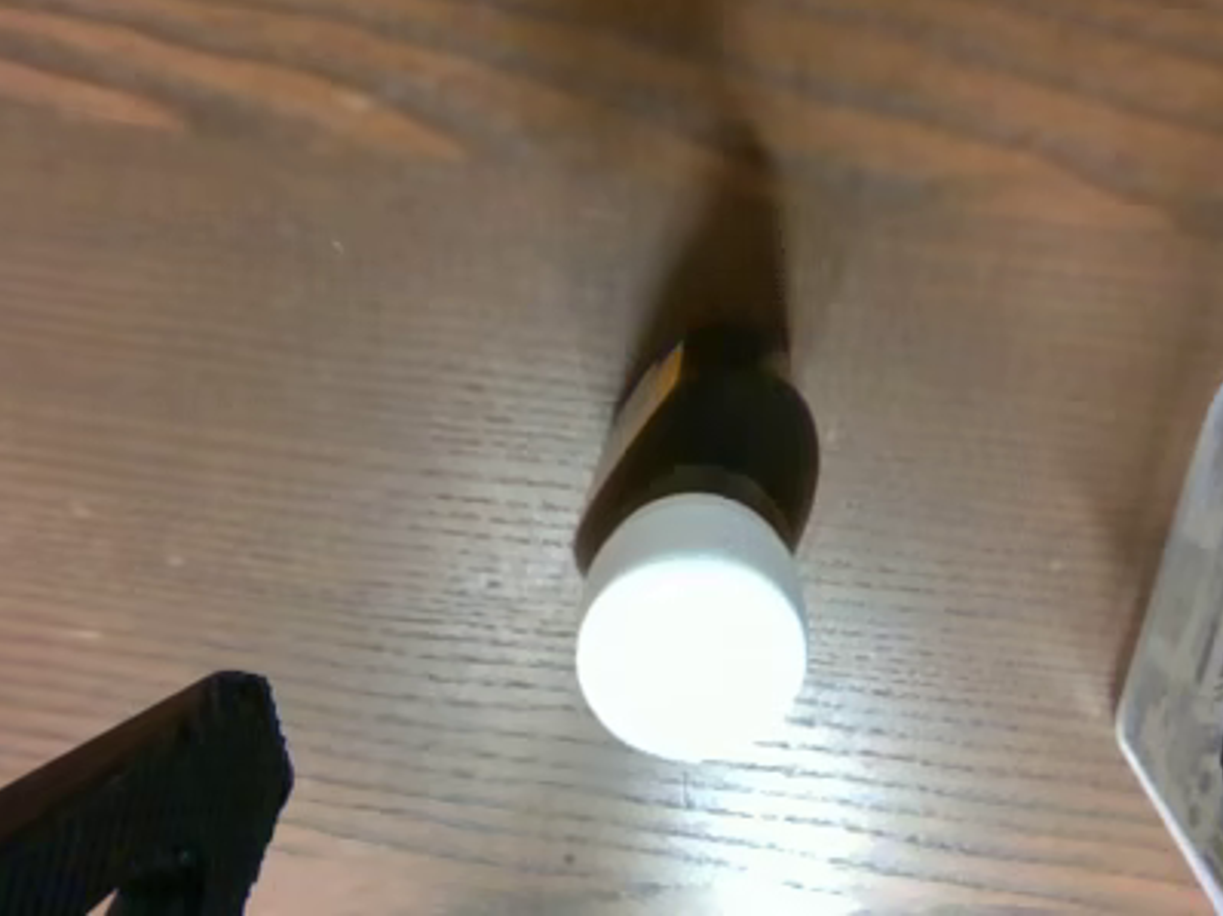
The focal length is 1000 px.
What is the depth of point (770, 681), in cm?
12.4
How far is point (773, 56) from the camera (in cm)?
21.7
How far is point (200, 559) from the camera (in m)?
0.238
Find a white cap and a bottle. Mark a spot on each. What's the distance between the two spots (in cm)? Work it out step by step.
White cap: at (694, 620), depth ≈ 12.2 cm
Bottle: at (700, 500), depth ≈ 13.4 cm
Gap across the image ≈ 1.3 cm
Depth gap = 13.4 − 12.2 = 1.2 cm
Total distance = √(gap across the image² + depth gap²) = √(1.3² + 1.2²) = 1.8 cm
